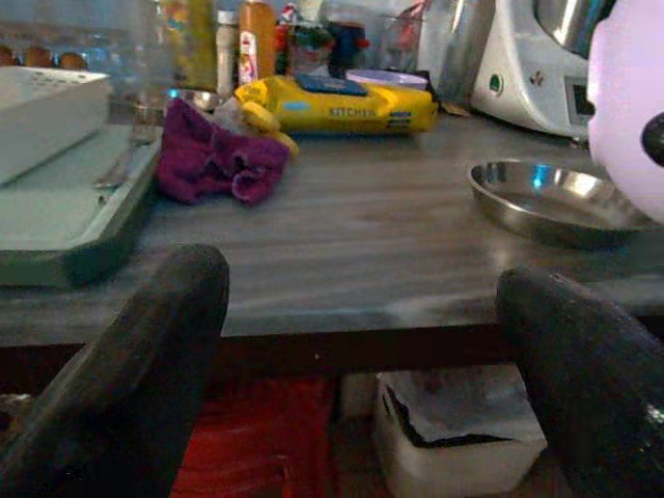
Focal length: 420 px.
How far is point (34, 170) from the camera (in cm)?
30.8
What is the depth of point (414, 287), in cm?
25.9
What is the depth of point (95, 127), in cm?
39.1
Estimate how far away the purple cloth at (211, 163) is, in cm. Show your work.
Actual size ≈ 10.2 cm
Opposite edges: (162, 143), (273, 189)
Apparent size = √((273 − 162)² + (189 − 143)²) = 120 px
Depth = focal length × actual size / apparent size = 420 × 10.2 / 120 = 35.7 cm
